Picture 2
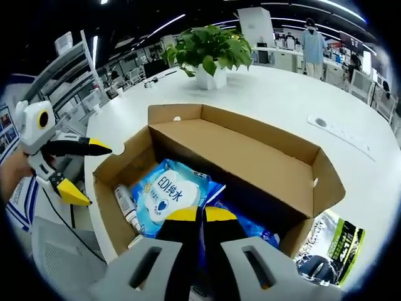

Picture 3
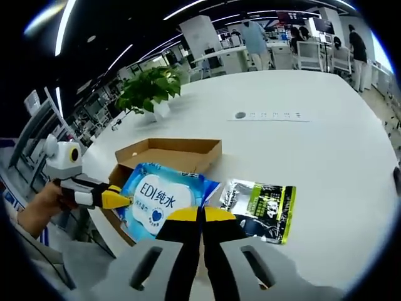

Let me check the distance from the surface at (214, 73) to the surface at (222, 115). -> 396.9 centimeters
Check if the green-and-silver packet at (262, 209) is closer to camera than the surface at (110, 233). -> Yes
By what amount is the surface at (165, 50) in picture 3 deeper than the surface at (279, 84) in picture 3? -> 425.7 centimeters
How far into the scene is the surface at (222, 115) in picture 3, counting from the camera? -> 50.0 centimeters
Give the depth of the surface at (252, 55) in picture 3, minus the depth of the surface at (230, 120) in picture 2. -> 167.9 centimeters
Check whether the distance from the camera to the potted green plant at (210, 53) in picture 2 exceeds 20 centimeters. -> Yes
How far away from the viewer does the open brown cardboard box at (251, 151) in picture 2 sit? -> 19.4 centimeters
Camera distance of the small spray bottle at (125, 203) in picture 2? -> 19.2 centimeters
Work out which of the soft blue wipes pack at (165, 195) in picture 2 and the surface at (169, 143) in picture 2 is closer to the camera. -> The soft blue wipes pack at (165, 195) in picture 2
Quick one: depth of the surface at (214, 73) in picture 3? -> 374.7 centimeters
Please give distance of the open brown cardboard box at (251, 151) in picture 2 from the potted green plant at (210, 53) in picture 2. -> 40.1 centimeters
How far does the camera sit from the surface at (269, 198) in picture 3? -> 22.5 centimeters
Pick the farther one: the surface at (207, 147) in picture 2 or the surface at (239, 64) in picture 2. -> The surface at (239, 64) in picture 2
